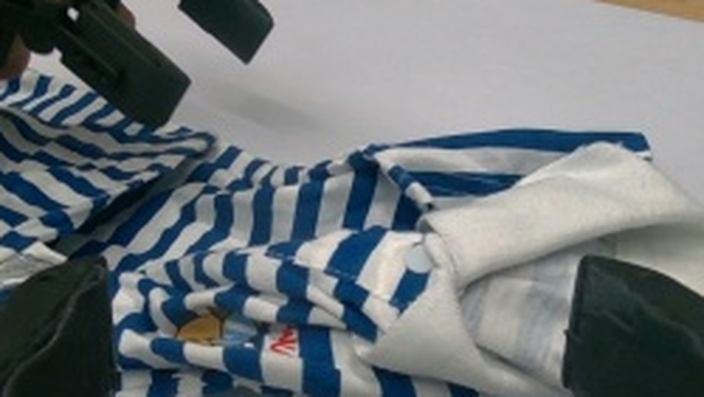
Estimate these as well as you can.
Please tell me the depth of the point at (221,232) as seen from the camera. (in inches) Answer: It's roughly 9 inches from the lens.
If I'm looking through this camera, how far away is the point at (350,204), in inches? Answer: 8 inches.
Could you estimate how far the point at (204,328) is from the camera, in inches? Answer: The depth is 7 inches.
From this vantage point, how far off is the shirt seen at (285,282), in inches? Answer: Depth: 6 inches.
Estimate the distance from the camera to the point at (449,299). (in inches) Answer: Estimated at 6 inches.
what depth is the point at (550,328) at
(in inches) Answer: The depth is 6 inches.
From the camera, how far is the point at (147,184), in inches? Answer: Its depth is about 10 inches.
